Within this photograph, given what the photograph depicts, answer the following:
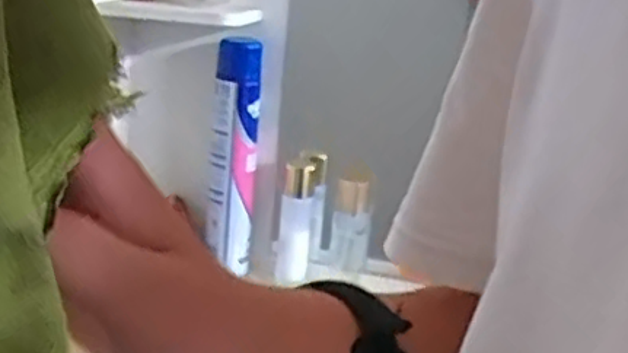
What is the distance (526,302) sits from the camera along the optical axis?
0.860ft

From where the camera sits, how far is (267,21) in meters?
1.086

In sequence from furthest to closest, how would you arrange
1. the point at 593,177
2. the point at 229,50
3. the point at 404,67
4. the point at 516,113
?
the point at 404,67 > the point at 229,50 > the point at 516,113 > the point at 593,177

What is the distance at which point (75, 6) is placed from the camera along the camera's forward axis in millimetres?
221

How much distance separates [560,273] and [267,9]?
870mm

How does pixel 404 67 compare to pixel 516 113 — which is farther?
pixel 404 67

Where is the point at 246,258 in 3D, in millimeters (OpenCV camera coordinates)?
(-92, 112, 1147)

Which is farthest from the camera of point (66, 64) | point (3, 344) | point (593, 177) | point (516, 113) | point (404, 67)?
point (404, 67)

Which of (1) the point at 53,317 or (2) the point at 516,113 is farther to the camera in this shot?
(2) the point at 516,113

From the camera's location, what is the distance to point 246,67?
108.1 cm

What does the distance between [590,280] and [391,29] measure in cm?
139.7

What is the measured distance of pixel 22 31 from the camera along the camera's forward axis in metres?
0.208

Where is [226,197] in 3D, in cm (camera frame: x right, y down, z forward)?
(-11.5, 2.8, 110.2)

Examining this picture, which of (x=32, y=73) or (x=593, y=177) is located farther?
(x=593, y=177)

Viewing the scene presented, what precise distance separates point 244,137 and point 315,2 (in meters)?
0.398

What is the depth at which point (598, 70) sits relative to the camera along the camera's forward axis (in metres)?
0.254

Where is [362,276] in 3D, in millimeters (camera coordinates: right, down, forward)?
(62, 132, 1146)

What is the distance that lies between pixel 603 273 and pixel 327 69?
4.271 feet

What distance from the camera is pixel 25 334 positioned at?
19.7cm

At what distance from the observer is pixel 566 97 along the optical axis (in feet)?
0.884

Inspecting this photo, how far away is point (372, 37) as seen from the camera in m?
1.557

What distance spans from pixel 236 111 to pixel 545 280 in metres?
0.854

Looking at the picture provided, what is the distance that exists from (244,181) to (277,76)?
0.474 feet
